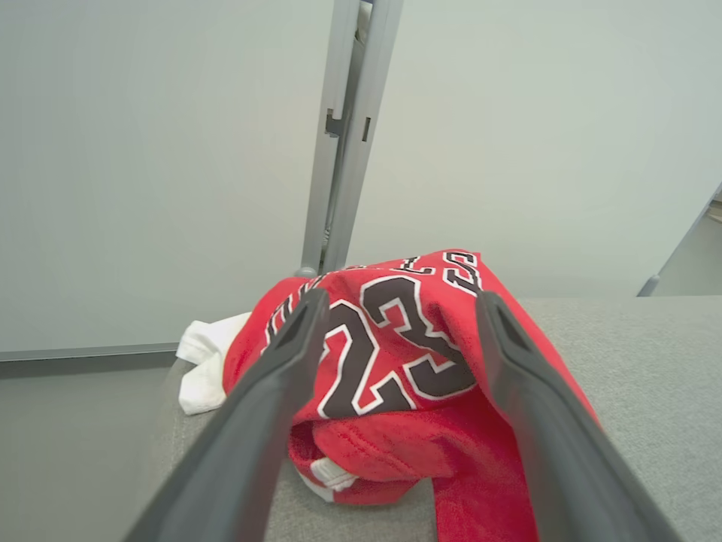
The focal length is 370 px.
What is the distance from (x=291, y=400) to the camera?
8.0 cm

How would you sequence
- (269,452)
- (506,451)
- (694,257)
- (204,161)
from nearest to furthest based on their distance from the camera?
(269,452) < (506,451) < (204,161) < (694,257)

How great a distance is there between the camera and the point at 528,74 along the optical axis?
562mm

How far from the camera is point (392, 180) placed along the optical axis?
0.608m

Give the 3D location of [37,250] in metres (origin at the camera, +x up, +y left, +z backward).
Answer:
(0.028, 0.437, -0.513)

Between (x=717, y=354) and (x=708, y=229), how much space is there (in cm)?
328.9

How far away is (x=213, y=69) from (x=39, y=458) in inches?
22.97

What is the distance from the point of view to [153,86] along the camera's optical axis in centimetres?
45.0

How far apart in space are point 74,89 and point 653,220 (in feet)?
3.734

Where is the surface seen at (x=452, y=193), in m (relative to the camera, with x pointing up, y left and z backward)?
(0.139, -0.166, -0.653)

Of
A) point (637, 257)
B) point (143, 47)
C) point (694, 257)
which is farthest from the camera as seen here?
point (694, 257)

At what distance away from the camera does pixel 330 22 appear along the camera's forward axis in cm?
46.3

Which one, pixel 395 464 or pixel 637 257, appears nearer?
pixel 395 464

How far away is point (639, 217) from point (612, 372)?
2.193 ft

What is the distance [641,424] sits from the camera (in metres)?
0.301

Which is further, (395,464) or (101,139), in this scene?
(101,139)

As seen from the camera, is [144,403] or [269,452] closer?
[269,452]

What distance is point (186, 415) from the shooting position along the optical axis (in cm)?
28.3

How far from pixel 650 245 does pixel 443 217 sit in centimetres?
65.2

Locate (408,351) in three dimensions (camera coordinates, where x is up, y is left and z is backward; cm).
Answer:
(-4.2, -2.5, -19.2)

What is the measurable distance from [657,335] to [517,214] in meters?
0.350

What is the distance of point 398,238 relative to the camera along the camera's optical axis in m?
0.676

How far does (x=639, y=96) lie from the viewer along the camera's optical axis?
2.098 ft
